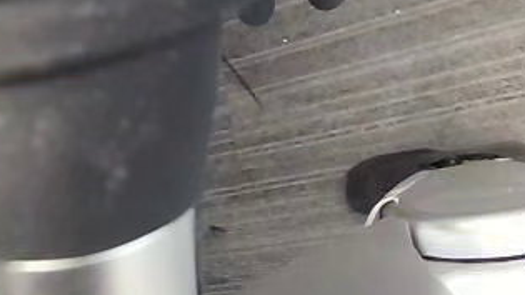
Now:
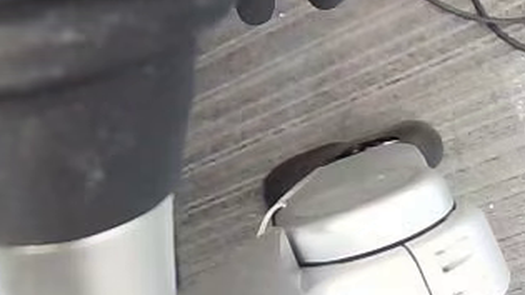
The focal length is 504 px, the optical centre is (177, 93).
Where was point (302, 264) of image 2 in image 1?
[423, 256]
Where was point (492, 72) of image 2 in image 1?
out of view
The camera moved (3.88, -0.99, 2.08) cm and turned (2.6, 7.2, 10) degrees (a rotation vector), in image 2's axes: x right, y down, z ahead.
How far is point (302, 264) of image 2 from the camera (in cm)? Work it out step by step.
Same point in image 1: (423, 256)
Lens distortion: small
Corrected for the turn = (423, 256) rotated by (-2.6, -7.2, -10) degrees = (377, 234)
Disparity in x = 377 − 302 = 75 px
Pixels from centre = 377 − 177 = 200 px
Depth = (focal length × move right − pixels from centre × move ahead) / disparity = (504 × 3.88 − 200 × 2.08) / 75 = (1955.52 − 416) / 75 = 1539.52 / 75 = 20.5 cm
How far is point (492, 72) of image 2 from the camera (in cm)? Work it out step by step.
Same point in image 1: out of view, so can't triangulate
Depth ≈ 52.9 cm
